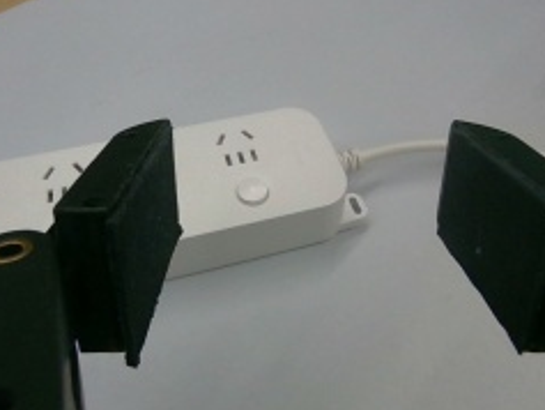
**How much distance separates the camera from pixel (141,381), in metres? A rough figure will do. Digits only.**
0.21

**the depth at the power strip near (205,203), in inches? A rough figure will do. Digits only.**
9

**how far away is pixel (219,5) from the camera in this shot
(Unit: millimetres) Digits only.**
379

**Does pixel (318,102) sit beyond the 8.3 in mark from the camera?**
yep

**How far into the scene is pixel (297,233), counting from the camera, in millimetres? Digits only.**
241

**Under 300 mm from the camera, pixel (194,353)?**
yep

